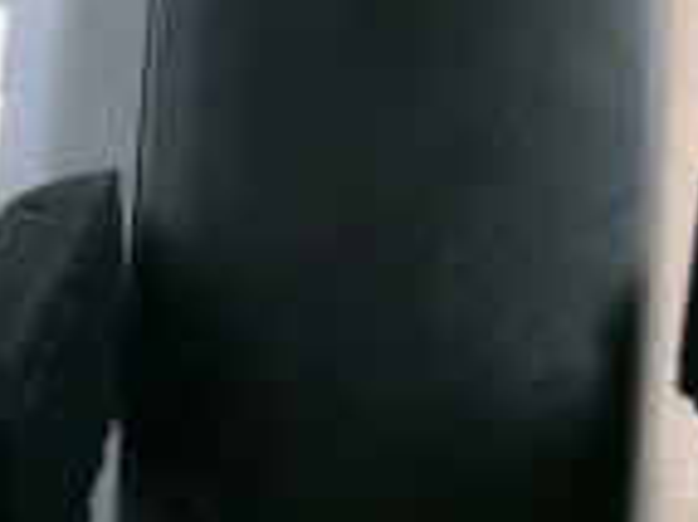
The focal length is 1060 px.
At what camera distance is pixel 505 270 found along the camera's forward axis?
0.086 metres

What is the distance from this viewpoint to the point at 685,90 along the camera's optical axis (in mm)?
158

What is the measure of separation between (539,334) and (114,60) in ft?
0.318

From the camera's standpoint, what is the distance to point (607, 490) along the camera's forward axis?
0.085 meters

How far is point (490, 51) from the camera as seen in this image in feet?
0.288

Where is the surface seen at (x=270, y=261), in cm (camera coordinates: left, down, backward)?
(0.6, 0.0, -8.7)

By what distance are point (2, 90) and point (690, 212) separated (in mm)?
106

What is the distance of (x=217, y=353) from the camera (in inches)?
3.45

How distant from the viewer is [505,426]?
0.278 feet

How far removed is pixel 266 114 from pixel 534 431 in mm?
34

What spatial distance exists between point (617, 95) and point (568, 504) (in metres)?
0.033

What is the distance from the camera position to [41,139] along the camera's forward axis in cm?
16.0

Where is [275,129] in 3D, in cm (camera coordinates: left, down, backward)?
(0.6, -1.1, -8.8)

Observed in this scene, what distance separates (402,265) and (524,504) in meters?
0.021

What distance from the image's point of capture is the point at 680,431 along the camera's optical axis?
159 mm

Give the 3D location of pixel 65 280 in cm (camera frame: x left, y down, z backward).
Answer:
(2.2, 0.1, -8.1)

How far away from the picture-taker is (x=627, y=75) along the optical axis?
89 millimetres
